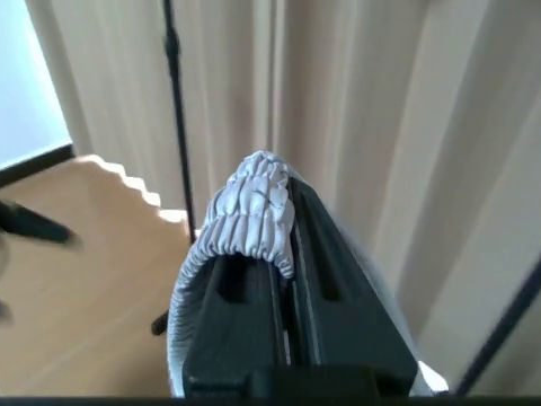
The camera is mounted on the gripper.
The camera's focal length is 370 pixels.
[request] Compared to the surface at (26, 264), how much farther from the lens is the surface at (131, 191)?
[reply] approx. 28.0 centimeters
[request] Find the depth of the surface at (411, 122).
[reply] approx. 68.1 centimeters
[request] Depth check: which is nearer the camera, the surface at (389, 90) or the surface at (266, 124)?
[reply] the surface at (389, 90)
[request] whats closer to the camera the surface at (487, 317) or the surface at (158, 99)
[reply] the surface at (487, 317)
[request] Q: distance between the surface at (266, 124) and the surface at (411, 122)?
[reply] approx. 34.5 centimeters
